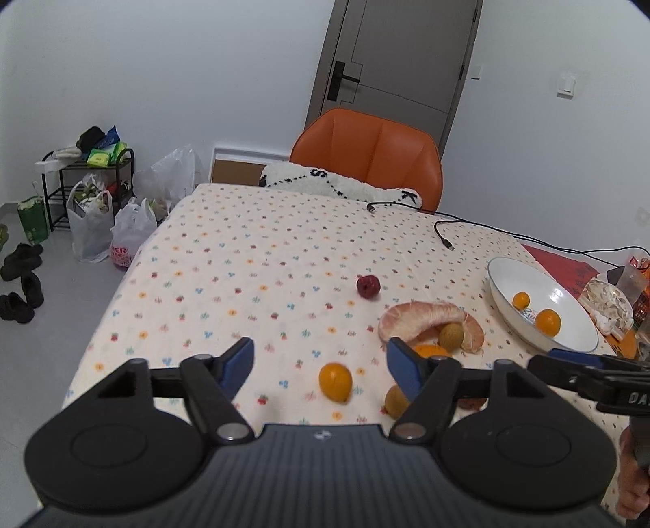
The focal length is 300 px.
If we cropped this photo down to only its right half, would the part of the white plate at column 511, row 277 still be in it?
Yes
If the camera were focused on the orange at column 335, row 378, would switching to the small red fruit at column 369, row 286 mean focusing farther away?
Yes
